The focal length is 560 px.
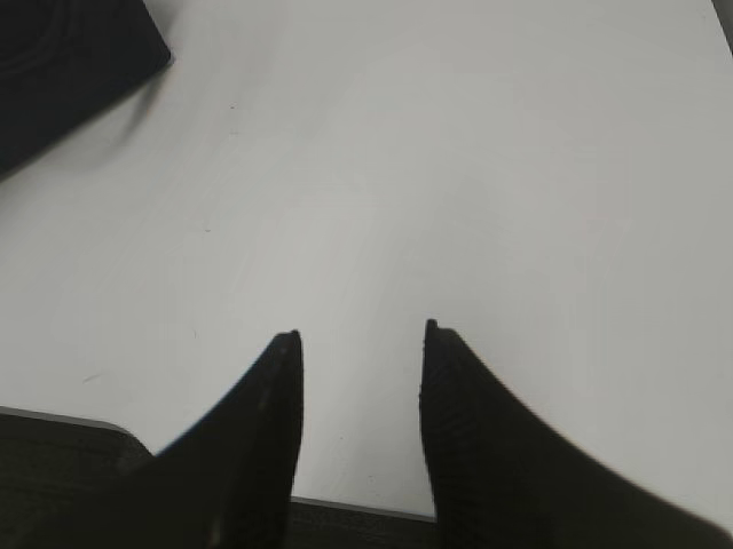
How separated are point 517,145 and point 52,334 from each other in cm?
36.2

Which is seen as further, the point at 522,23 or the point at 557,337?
the point at 522,23

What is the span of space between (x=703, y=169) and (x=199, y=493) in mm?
486

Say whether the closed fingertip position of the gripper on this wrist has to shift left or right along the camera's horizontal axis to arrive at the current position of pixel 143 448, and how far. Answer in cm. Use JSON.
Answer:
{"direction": "left", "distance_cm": 12.4}

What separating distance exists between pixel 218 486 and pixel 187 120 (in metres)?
0.44

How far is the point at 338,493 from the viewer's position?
0.30 metres

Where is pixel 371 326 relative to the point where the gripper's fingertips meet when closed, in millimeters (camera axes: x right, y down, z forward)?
(3, 22, 241)

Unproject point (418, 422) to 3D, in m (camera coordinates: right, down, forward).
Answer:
(0.029, 0.098, 0.327)

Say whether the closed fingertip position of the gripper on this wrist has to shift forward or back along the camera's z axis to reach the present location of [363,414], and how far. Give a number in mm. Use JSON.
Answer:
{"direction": "forward", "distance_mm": 208}

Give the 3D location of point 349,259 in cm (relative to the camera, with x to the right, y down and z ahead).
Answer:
(-1.3, 0.4, 39.1)

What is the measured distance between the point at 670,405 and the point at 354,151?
28.1 cm

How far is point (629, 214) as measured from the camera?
0.42 m

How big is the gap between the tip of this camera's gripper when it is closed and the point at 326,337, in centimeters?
23.8

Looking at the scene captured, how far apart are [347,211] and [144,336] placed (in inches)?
6.38

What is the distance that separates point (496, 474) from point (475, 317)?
0.990 feet

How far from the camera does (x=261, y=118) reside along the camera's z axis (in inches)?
18.42

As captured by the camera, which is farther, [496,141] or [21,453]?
[496,141]

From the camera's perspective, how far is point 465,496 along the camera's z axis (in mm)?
87

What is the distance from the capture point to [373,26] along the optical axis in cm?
54.4

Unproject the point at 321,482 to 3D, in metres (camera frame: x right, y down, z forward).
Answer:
(-0.026, 0.124, 0.307)

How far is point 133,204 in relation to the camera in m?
0.41

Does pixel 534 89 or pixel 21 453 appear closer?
pixel 21 453

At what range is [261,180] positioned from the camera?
0.43m

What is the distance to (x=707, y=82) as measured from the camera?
1.676 feet

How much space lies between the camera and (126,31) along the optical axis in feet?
1.40
